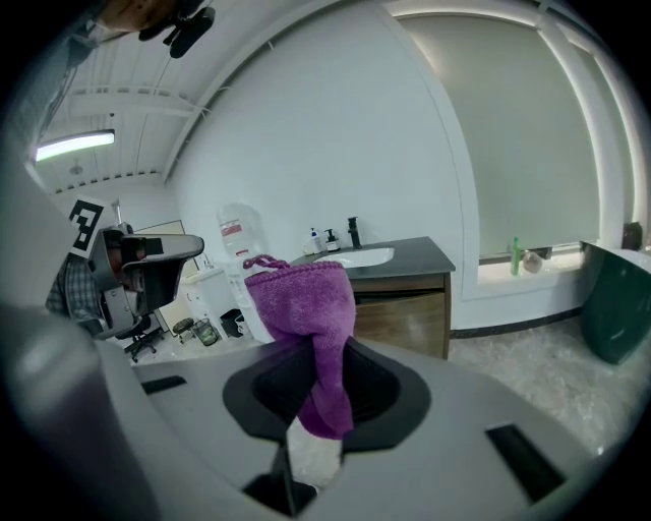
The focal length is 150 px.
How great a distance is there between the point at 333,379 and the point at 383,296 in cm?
44.9

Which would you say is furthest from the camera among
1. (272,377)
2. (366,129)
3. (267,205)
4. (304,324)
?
(267,205)

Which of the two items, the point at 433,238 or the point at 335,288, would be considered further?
the point at 433,238

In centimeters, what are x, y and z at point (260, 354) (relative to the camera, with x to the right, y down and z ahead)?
(-3.5, 5.0, 7.0)

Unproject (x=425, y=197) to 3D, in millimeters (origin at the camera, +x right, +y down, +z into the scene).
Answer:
(532, -340, 714)

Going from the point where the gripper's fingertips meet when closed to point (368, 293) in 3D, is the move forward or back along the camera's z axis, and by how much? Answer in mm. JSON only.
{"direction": "forward", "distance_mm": 408}

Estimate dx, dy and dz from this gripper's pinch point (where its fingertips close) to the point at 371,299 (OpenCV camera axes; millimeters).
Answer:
(164, 83, 412)

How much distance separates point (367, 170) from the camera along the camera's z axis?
79.1 cm

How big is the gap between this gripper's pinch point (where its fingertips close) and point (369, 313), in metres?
0.45

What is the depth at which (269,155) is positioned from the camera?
1.01 meters

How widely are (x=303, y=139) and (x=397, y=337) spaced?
1.22m

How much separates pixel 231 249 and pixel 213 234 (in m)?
0.81

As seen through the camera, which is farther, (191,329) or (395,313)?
(191,329)

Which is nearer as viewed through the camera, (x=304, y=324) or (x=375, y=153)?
(x=304, y=324)

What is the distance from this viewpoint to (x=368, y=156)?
759mm

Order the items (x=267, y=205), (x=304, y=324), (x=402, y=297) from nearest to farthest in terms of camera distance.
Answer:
1. (x=304, y=324)
2. (x=402, y=297)
3. (x=267, y=205)

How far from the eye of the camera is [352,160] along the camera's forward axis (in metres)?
0.80

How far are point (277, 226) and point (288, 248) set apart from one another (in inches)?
7.98

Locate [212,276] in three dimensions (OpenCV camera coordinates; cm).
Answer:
(-131.1, 17.5, 151.3)

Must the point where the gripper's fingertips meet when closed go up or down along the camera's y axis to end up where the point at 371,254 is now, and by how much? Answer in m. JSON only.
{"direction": "up", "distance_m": 0.086}

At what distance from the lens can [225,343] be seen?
149.5 cm

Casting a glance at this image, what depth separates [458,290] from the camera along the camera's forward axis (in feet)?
2.56

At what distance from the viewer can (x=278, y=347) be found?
8.1 centimetres

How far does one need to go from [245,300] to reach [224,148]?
60.53 inches

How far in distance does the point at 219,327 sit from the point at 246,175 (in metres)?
1.69

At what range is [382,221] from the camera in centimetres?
85.4

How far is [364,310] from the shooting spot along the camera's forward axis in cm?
51.0
